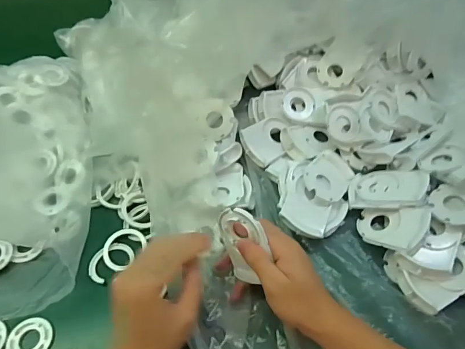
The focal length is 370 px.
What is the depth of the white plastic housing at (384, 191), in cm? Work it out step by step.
Opposite edges: (348, 190), (428, 188)
Physical span ≈ 9.8 cm
Span in pixels = √((428 - 348)² + (190 - 188)²) = 80 px
Distance from the camera = focal length × physical span / span in pixels = 370 × 9.8 / 80 = 45.3 cm
